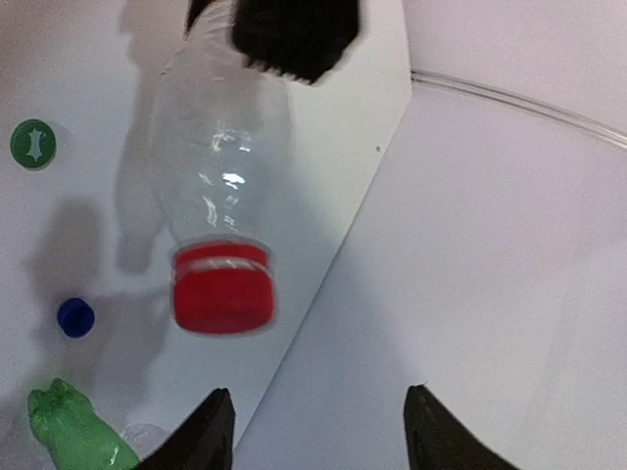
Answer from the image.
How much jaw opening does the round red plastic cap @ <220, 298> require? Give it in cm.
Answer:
3.1 centimetres
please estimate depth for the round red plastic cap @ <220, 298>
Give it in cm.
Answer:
9.3 centimetres
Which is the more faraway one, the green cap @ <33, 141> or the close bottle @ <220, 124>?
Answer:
the green cap
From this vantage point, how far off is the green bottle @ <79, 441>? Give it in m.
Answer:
0.161 metres
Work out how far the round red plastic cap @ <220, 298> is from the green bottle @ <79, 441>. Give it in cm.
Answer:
19.8 centimetres
